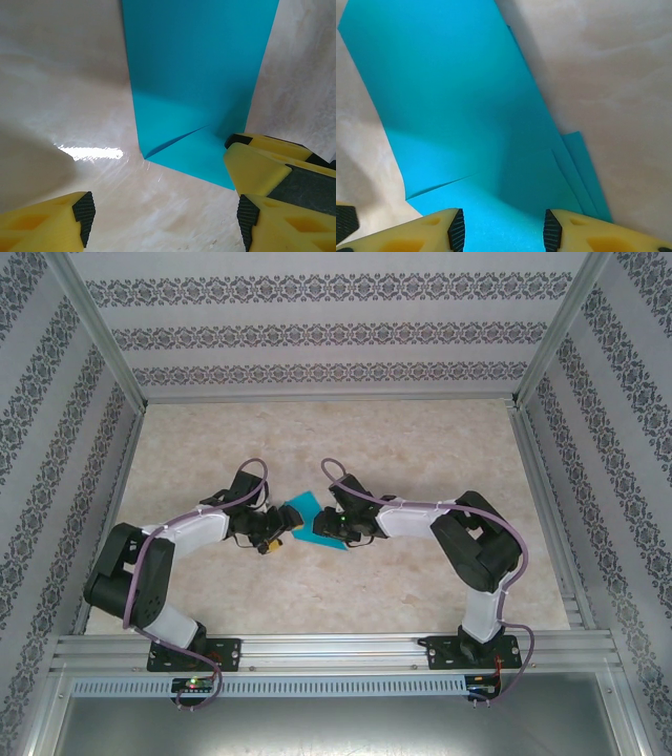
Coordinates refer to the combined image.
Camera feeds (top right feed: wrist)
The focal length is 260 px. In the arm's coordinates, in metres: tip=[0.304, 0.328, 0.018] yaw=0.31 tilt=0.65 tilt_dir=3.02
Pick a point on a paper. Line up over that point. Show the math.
Paper: pixel (445, 93)
Spot straight below the gripper: (517, 212)
Offset right in the picture ≈ -0.034 m
Offset up in the picture ≈ 0.044 m
Picture right, in the arm's axes = (cos(yaw), sin(yaw)) = (cos(0.31), sin(0.31)) = (0.952, 0.305)
Picture up, in the arm's axes = (-sin(yaw), cos(yaw)) = (-0.305, 0.952)
Move = offset right × picture right + offset up × picture up = -0.034 × (0.952, 0.305) + 0.044 × (-0.305, 0.952) = (-0.046, 0.032) m
New position = tip + move = (0.304, 0.328) + (-0.046, 0.032) = (0.258, 0.360) m
Distance to move = √((-0.046)² + 0.032²) = 0.056 m
Already lined up (within 0.02 m)? 0.056 ≥ 0.02, so no
